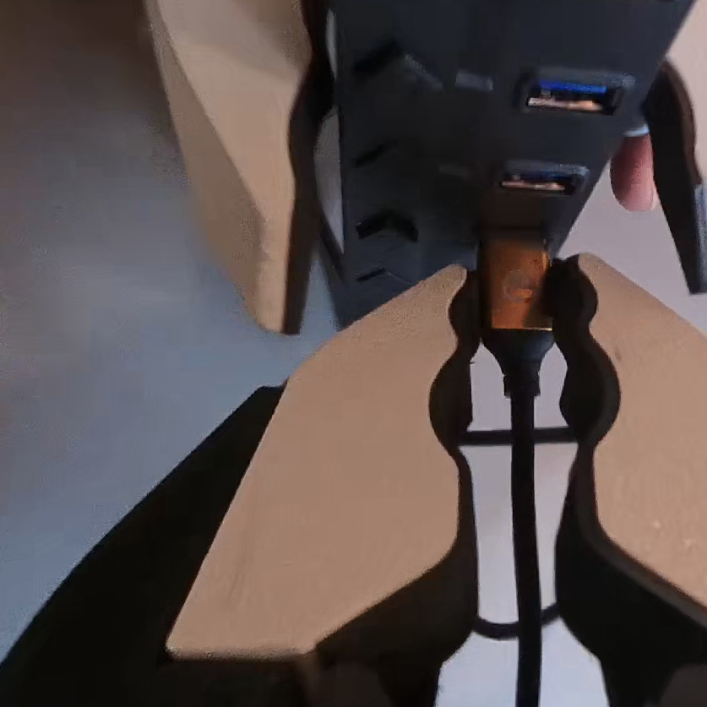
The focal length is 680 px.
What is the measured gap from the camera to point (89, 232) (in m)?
0.232

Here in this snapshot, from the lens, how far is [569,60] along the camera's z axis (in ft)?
0.274

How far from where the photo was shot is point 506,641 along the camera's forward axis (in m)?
0.219

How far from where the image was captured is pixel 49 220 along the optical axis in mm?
231

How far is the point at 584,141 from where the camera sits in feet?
0.316

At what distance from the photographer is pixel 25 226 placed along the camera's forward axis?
0.754 ft

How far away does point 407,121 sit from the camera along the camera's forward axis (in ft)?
0.326

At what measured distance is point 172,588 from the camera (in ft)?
0.251
